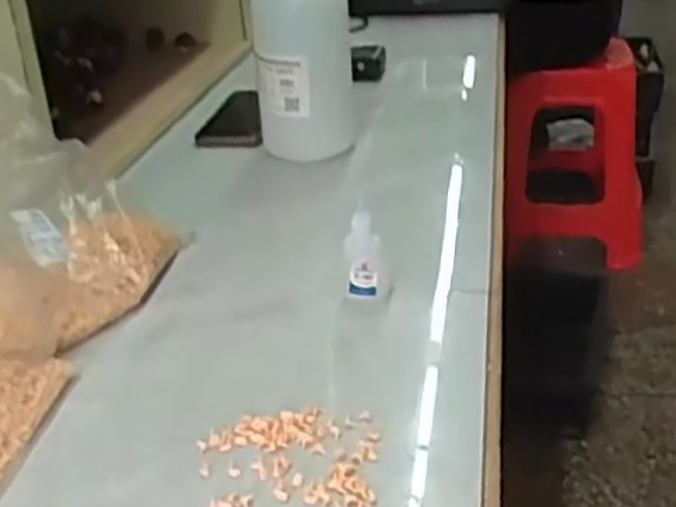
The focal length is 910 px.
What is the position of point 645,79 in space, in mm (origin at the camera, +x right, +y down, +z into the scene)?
(914, -518, 2672)

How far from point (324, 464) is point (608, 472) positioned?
1.113 metres

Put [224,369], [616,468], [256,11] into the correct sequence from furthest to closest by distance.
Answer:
[616,468], [256,11], [224,369]

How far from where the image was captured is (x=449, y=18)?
53.04 inches

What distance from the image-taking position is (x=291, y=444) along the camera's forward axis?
0.527 m

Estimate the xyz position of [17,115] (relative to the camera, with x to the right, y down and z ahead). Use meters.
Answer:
(-0.248, -0.107, 0.709)

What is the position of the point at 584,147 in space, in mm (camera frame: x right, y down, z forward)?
(662, -284, 2422)

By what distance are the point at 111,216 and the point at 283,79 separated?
0.768ft

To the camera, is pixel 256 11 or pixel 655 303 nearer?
pixel 256 11

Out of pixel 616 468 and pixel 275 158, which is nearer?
pixel 275 158

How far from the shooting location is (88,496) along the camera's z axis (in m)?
0.519

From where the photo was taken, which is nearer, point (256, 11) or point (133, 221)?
point (133, 221)

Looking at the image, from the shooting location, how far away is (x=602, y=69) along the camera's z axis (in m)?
1.891

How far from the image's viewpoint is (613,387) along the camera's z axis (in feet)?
5.615

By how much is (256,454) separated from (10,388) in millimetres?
165

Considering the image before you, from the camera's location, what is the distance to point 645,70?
270.6 centimetres

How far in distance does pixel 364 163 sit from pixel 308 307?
255mm

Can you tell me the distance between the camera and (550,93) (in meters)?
1.883

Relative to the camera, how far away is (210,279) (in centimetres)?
70.6

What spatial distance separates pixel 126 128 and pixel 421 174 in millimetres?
443

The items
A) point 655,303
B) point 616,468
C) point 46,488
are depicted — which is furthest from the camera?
point 655,303

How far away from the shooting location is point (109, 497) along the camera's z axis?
516 mm

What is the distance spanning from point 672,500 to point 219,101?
3.106ft
